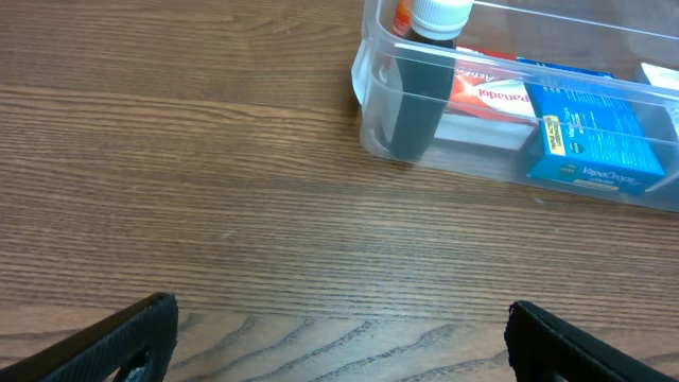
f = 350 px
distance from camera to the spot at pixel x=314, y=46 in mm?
approx. 322 mm
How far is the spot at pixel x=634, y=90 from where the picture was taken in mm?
approx. 183 mm
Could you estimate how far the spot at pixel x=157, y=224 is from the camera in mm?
approx. 208 mm
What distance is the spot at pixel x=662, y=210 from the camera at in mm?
approx. 252 mm
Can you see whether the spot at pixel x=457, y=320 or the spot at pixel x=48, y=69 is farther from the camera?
the spot at pixel x=48, y=69
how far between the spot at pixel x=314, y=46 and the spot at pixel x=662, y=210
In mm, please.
approx. 310 mm
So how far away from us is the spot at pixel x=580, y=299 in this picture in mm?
approx. 208 mm
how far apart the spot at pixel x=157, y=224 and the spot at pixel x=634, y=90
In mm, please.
approx. 280 mm
